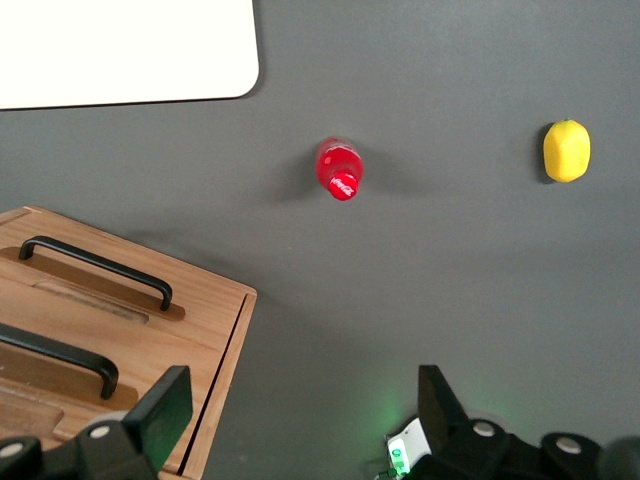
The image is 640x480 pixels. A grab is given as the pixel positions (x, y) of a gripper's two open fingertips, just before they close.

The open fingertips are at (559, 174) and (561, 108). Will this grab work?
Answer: No

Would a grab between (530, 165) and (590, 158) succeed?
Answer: Yes

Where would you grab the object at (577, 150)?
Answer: [[554, 183], [569, 115]]

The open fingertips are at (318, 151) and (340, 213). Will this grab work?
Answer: Yes

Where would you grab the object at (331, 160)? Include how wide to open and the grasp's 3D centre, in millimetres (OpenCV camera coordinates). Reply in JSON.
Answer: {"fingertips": [[304, 178], [377, 182]], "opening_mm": 72, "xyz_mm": [16, -58, 375]}

